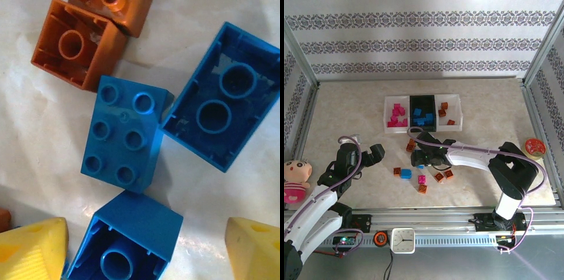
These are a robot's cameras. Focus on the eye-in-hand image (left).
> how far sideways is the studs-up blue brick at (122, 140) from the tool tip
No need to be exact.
Left by 1 cm.
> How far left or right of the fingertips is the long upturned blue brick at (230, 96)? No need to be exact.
Right by 3 cm.
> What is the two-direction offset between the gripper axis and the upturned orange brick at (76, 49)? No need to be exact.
Left by 3 cm, then up by 6 cm.
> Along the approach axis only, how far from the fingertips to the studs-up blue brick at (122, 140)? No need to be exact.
2 cm.
